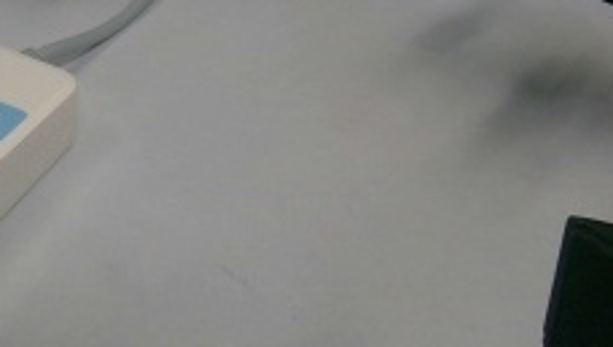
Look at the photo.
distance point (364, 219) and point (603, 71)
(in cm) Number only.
27.1
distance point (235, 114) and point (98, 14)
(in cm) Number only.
10.8
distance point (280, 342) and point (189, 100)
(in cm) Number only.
13.5
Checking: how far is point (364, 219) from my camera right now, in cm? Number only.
25.5
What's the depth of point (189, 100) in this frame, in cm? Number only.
28.1
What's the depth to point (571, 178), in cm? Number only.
32.6
